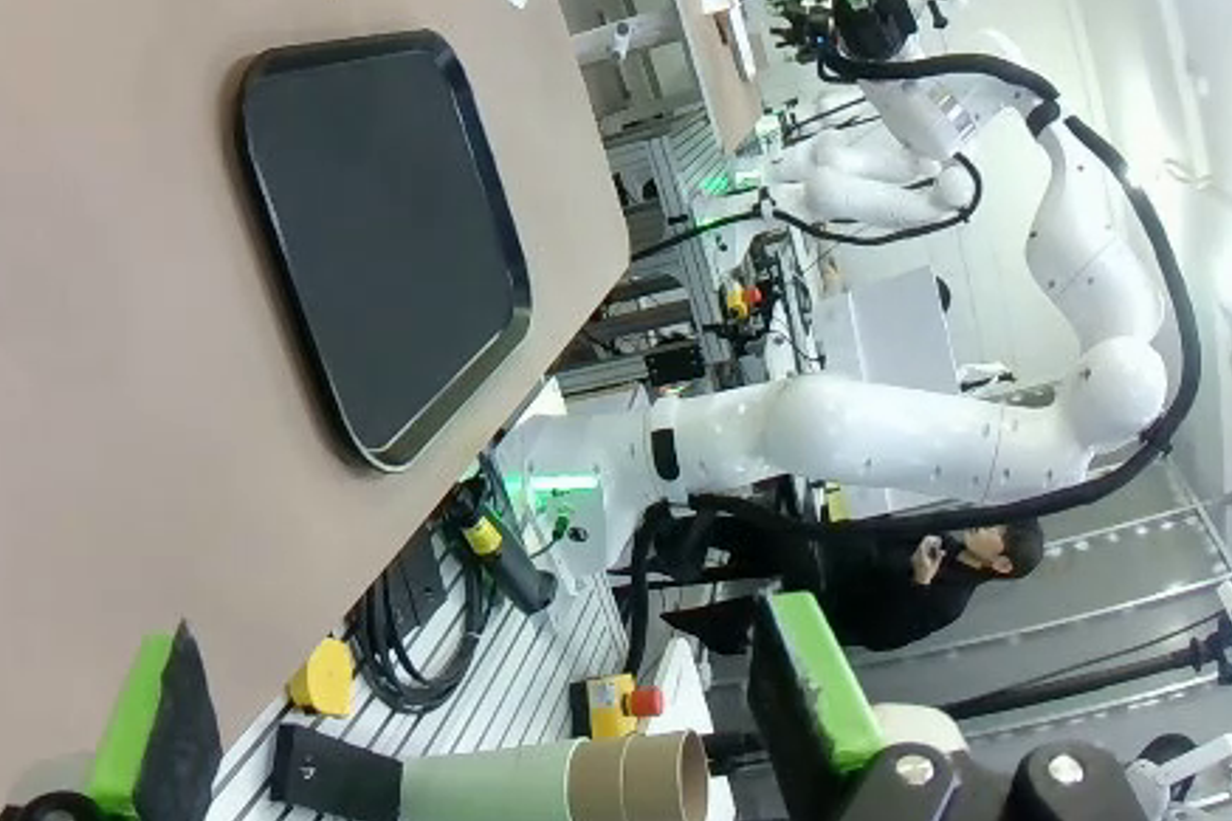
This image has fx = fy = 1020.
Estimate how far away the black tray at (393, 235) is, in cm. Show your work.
Physical size ≈ 26.1 cm
Edge pixels: (330, 44), (450, 417)
Size in pixels = √((450 − 330)² + (417 − 44)²) = 392 px
Distance from the camera = focal length × physical size / size in pixels = 1020 × 26.1 / 392 = 67.9 cm
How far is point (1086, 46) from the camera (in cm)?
453.4
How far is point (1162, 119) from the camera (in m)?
3.80
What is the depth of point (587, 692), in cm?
115.0
